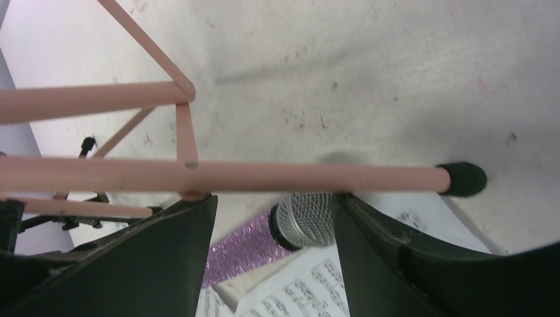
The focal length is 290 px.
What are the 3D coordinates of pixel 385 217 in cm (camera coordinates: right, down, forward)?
(3.8, 2.1, 10.1)

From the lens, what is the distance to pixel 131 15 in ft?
1.072

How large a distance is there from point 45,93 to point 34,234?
2.402 feet

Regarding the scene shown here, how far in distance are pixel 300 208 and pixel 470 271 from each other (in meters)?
0.143

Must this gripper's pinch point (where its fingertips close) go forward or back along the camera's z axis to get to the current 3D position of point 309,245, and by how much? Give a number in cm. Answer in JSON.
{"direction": "forward", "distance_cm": 4.3}

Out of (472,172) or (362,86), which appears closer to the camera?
(472,172)

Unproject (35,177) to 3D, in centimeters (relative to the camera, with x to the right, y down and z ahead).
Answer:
(-8.4, 0.7, 9.8)

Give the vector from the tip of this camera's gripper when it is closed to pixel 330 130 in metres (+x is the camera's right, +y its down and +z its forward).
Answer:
(0.042, -0.039, 0.063)

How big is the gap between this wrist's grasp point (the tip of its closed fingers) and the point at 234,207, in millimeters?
160

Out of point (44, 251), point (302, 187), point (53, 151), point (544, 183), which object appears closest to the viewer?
point (302, 187)

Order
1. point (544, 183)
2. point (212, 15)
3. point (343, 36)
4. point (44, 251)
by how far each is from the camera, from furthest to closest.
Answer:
1. point (44, 251)
2. point (212, 15)
3. point (343, 36)
4. point (544, 183)

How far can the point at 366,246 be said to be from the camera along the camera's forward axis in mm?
93

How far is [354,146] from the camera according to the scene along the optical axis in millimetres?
204

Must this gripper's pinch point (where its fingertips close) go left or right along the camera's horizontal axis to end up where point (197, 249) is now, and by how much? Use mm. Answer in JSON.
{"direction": "left", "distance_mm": 30}

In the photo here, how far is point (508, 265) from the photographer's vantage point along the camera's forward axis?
0.040m

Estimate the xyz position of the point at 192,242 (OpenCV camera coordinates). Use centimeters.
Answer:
(-3.3, 3.3, 11.1)

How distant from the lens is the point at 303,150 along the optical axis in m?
0.231

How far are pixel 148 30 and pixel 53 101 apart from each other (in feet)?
0.600

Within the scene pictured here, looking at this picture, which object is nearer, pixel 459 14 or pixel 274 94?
pixel 459 14

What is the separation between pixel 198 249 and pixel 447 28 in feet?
0.557

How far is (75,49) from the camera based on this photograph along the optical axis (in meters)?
0.435

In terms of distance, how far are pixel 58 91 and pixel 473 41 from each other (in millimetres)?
237

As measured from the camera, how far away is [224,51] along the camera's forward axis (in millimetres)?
255

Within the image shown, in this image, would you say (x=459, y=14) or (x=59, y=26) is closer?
(x=459, y=14)

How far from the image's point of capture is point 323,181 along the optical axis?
128mm

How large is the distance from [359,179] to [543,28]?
0.367 feet

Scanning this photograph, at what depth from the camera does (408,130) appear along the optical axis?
17.9cm
